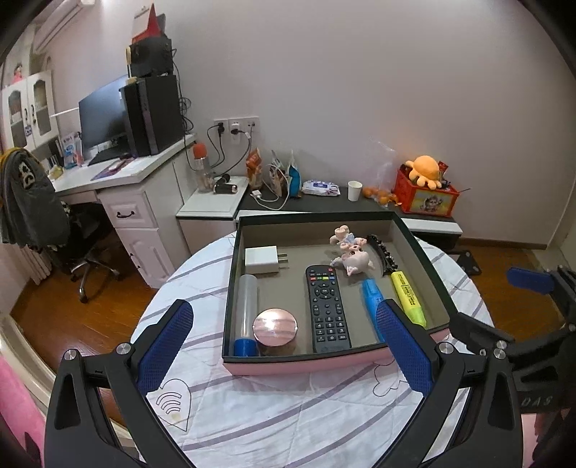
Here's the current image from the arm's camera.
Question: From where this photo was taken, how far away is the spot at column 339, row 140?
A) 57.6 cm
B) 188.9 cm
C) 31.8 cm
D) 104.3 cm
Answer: D

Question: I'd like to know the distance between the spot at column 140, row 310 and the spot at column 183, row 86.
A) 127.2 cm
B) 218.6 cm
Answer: A

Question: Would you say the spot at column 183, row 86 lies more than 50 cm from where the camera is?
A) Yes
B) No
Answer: A

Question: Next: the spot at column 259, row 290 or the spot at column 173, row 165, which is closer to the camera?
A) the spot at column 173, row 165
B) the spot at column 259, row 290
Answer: B

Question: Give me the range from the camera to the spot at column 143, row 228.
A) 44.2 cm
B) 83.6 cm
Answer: B

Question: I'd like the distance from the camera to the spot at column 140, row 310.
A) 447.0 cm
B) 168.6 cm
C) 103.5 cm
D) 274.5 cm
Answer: C

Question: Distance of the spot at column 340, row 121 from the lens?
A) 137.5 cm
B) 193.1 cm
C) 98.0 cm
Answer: C

